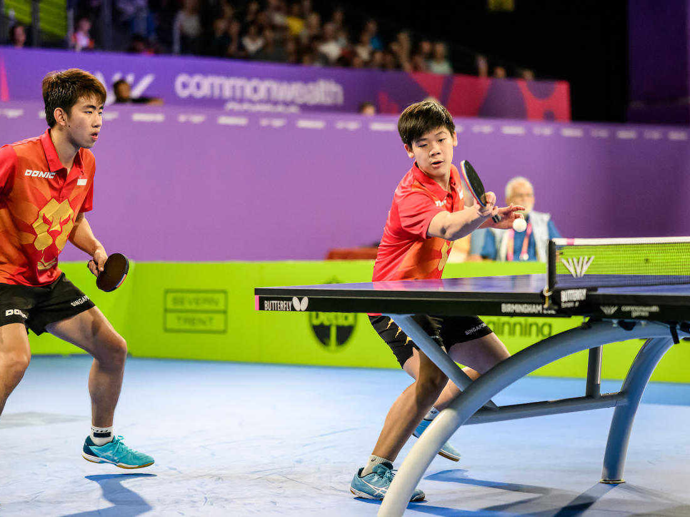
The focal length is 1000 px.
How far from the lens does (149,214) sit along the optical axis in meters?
11.1

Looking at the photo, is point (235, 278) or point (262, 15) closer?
point (235, 278)

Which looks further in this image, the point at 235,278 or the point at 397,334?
the point at 235,278

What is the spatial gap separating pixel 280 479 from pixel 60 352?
5.03 metres

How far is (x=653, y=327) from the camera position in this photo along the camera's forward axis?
3344 mm

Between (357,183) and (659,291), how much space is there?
9455 millimetres

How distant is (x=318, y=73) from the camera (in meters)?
12.9

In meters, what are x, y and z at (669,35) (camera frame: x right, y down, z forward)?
(4.67, -3.21, 14.38)

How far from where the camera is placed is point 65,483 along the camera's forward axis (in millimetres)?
4141

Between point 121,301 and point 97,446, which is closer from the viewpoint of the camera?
point 97,446

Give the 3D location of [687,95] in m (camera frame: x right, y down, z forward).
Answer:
(4.89, -2.34, 14.27)

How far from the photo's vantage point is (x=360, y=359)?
26.3 ft

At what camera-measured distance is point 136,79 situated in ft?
38.1

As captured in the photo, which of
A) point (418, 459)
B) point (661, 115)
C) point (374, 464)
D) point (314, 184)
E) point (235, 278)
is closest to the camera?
point (418, 459)

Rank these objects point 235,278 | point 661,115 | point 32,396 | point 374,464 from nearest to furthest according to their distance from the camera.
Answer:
point 374,464, point 32,396, point 235,278, point 661,115

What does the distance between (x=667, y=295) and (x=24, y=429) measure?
12.6ft

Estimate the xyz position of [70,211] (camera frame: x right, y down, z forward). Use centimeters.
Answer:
(-115, -20, 418)

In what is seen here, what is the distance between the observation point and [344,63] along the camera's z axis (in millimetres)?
13860

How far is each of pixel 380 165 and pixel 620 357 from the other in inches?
226

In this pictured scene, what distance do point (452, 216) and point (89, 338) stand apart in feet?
5.48

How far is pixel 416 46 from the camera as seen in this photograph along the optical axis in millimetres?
15296

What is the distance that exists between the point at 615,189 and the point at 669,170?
2.71 ft

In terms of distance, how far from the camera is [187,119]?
11.3 metres
